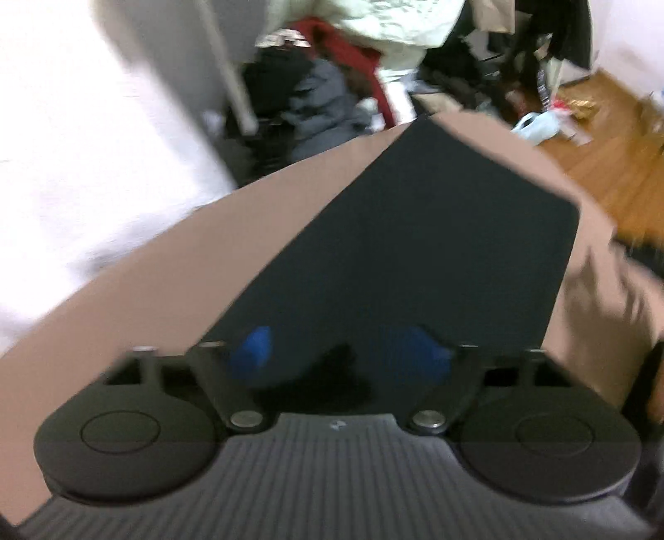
- point x=404, y=61 camera depth: 22.8 in
- point x=315, y=477/point x=574, y=148 closer to camera: Point x=315, y=477
- far object point x=213, y=379 vs point x=277, y=141: Point x=277, y=141
- point x=316, y=488 depth (from camera): 1.8 in
- estimated depth of point x=183, y=411: 2.4 in
- d(point x=404, y=61, point x=277, y=141): 13.7 in
